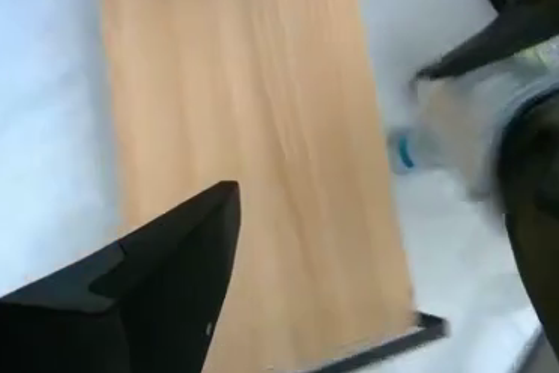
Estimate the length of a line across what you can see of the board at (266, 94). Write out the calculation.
Actual size ≈ 19.0 cm
Edges: (114, 122), (371, 75)
Size in the image = √((371 - 114)² + (122 - 75)²) = 261 px
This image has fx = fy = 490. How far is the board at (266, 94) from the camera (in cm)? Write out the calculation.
Depth = focal length × actual size / size in the image = 490 × 19.0 / 261 = 35.7 cm
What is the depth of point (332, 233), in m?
0.341
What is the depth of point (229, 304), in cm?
29.9
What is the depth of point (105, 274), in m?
0.064
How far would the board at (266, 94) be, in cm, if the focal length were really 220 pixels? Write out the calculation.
Depth = focal length × actual size / size in the image = 220 × 19.0 / 261 = 16.0 cm
